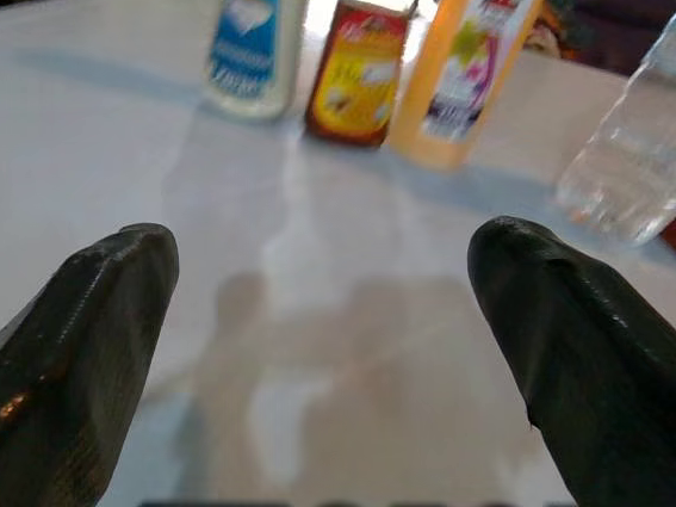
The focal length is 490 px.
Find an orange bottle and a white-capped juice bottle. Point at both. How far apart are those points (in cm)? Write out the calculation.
Orange bottle: at (354, 94), depth ≈ 28.8 cm
White-capped juice bottle: at (253, 62), depth ≈ 28.7 cm
Gap in the image plane ≈ 6.3 cm
Depth gap = 28.8 - 28.7 = 0.1 cm
Total distance = √(gap in the image plane² + depth gap²) = √(6.3² + 0.1²) = 6.3 cm
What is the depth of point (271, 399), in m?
0.154
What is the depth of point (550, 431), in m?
0.077
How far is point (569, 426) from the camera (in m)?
0.072
